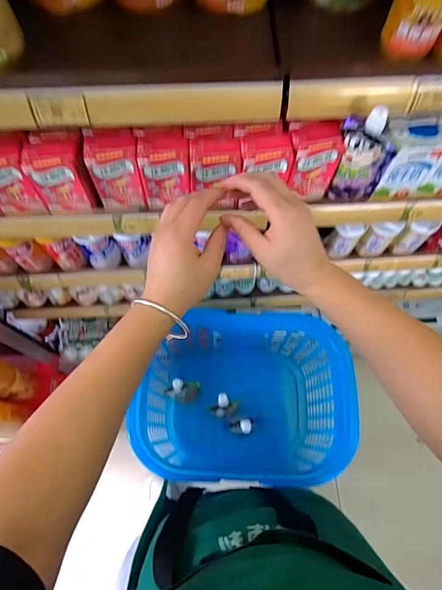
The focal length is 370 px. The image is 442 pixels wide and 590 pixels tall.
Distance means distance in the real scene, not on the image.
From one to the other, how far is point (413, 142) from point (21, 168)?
19.25 inches

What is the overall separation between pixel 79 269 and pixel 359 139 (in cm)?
56.5

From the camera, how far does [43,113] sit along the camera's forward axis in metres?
0.431

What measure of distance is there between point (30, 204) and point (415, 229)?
0.644m

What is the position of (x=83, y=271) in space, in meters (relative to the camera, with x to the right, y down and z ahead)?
(-0.282, -0.048, 0.770)

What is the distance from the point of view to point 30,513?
26.5 cm

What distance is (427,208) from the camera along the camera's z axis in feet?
1.905

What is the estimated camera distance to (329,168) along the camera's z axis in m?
0.510

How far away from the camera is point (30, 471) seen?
272 millimetres

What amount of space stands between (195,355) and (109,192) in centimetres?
53.3

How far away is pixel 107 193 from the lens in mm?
534

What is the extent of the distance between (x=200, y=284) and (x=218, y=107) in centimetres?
23.2

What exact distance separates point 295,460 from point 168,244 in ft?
2.376

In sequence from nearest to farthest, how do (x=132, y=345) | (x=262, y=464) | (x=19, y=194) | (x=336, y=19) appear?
(x=132, y=345)
(x=336, y=19)
(x=19, y=194)
(x=262, y=464)

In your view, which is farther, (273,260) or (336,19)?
(336,19)

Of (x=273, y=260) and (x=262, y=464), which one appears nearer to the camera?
(x=273, y=260)

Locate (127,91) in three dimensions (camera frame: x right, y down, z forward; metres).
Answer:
(-0.109, -0.237, 0.435)

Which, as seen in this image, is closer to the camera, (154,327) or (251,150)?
(154,327)

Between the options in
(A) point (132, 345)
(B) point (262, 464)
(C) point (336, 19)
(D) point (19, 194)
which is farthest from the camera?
(B) point (262, 464)

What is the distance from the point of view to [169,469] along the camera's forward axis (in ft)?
2.231

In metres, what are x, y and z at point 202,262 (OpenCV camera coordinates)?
(-0.018, -0.032, 0.372)

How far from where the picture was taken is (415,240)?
2.321ft

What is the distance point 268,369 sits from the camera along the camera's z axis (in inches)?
38.51
